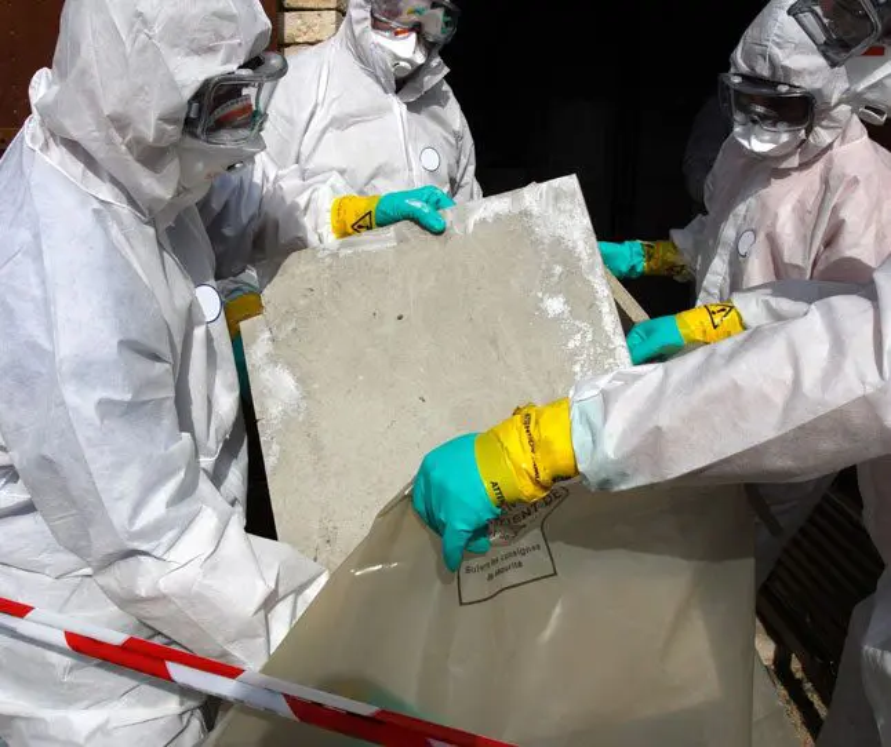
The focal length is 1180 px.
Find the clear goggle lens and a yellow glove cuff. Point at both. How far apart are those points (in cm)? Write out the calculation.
Clear goggle lens: at (236, 102), depth ≈ 130.7 cm
Yellow glove cuff: at (527, 454), depth ≈ 119.1 cm
Offset in the image plane ≈ 49.5 cm
Depth offset = 130.7 - 119.1 = 11.6 cm
Straight-line distance = sqrt(offset in the image plane^2 + depth offset^2) = sqrt(49.5^2 + 11.6^2) = 50.8 cm
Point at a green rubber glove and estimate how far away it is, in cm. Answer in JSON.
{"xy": [454, 499], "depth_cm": 119.3}
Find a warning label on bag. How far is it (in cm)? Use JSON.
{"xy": [512, 553], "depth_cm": 125.0}
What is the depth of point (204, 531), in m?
1.23
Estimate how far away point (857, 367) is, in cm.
108.0
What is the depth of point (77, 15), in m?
1.20
